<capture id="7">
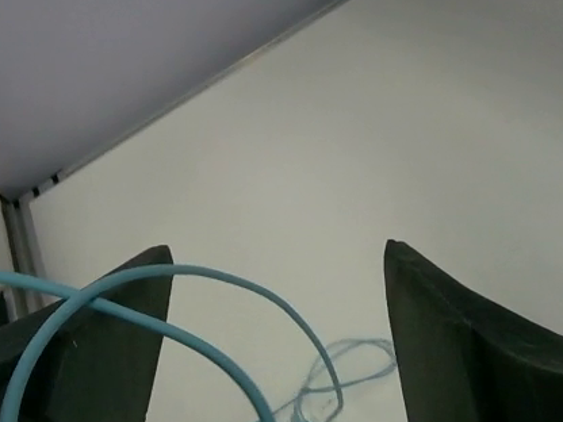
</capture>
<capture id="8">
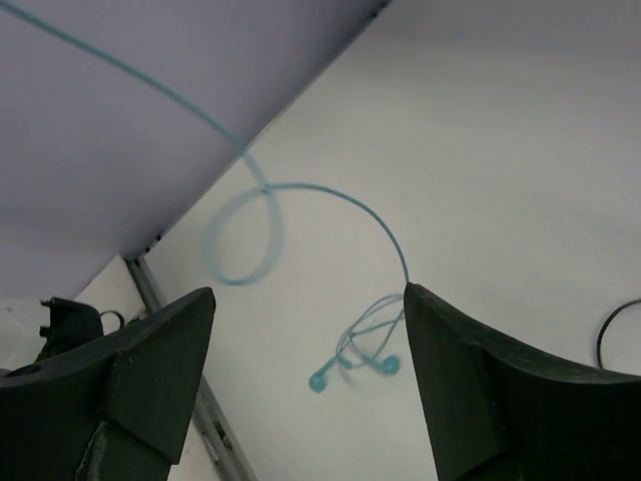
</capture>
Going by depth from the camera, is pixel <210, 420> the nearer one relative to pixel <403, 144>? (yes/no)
Yes
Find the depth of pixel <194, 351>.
12.7 centimeters
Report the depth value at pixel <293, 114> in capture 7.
60.6 centimeters
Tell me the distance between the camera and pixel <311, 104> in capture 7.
60.5 centimeters
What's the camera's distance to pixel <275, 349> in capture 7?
44.9 centimeters
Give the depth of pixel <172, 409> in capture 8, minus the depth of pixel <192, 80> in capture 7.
-64.2 centimeters
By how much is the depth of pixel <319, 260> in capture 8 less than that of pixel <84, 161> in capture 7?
20.8 centimeters
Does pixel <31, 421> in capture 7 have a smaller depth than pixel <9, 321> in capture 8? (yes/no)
Yes
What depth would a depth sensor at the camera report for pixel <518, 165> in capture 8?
42.0 centimeters
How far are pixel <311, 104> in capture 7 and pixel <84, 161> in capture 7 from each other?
30.8 centimeters
